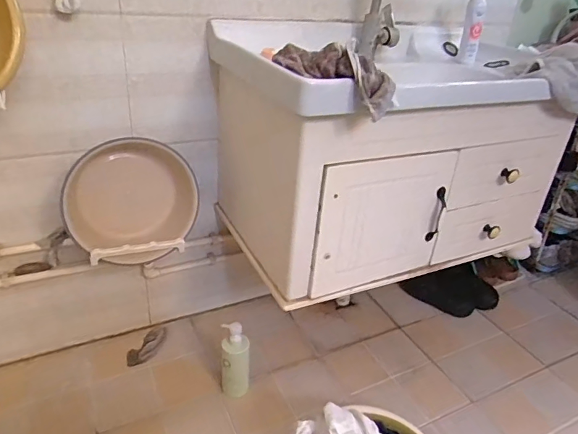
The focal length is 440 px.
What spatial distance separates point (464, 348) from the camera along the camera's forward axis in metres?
1.496

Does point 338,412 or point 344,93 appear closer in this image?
point 344,93

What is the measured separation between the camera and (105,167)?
105.0cm

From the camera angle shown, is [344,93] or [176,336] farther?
[176,336]

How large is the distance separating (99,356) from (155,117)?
0.693m

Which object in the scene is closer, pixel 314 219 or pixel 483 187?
pixel 314 219

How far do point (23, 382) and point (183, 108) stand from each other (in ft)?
2.696

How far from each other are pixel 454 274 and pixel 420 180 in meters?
0.770

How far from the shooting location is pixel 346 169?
2.624 feet

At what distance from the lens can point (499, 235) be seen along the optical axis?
3.661 ft

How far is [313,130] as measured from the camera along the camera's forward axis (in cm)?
73.0

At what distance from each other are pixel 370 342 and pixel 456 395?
1.043 feet

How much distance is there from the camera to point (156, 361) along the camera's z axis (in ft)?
4.077

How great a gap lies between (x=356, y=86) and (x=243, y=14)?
48.0 centimetres

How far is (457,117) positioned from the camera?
3.345 feet

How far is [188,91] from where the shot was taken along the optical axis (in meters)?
1.063

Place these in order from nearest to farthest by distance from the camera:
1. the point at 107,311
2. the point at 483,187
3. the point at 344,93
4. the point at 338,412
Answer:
the point at 344,93
the point at 338,412
the point at 483,187
the point at 107,311

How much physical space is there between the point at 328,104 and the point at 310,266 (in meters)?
0.342

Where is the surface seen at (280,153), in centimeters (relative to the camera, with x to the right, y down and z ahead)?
(-1.5, -11.7, 80.4)

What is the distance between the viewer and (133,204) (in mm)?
1096

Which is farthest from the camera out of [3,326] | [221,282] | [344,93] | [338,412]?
[221,282]

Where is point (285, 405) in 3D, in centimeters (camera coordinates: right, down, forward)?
(-0.9, 49.8, 118.8)

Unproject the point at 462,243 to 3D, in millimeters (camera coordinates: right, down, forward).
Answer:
(438, 65, 1117)
